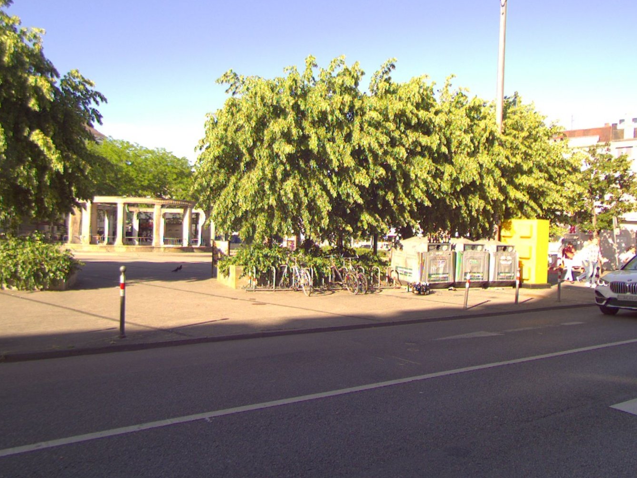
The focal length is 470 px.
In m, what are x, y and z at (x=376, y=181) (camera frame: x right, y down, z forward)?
(1.88, -1.79, 15.37)

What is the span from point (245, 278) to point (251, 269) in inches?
33.1

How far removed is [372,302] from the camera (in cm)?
1134

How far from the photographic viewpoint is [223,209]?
15.0m

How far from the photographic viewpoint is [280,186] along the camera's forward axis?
42.7 feet

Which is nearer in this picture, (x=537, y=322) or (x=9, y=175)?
(x=537, y=322)

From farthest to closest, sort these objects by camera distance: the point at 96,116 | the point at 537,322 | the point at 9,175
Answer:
the point at 96,116
the point at 9,175
the point at 537,322

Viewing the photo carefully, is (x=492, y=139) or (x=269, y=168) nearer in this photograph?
(x=269, y=168)

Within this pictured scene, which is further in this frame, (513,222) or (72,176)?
(513,222)

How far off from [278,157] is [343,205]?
2.67m

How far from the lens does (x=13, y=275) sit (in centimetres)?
1129

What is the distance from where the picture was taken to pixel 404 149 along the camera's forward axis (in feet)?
51.2

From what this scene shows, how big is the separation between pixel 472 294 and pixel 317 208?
196 inches

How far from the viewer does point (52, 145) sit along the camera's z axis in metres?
12.0

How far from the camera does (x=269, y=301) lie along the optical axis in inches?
427

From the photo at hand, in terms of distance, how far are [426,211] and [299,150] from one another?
19.3 feet

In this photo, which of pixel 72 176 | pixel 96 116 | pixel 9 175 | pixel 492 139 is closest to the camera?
pixel 9 175

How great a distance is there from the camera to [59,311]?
860 centimetres

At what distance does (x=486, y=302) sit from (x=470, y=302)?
413 mm

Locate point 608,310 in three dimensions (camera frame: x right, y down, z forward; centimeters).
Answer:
(712, 167, 1187)

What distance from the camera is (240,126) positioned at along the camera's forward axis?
563 inches

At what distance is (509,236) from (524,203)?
1552 mm

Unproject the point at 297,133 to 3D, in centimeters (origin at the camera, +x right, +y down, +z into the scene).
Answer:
(-63, -293, 1351)
